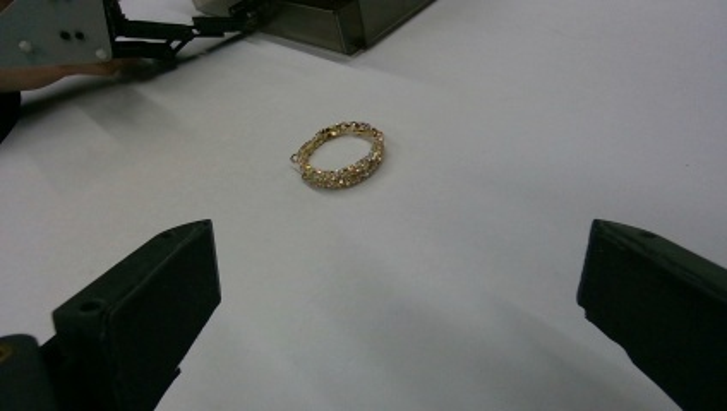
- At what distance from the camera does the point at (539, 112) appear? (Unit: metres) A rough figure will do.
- 0.19 m.
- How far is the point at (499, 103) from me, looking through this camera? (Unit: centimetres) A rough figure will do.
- 20 cm.
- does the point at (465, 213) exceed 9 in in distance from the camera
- No.
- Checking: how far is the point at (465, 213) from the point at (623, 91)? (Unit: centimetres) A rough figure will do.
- 11 cm.
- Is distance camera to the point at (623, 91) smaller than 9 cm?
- No.
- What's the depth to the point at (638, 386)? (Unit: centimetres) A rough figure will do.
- 10 cm.
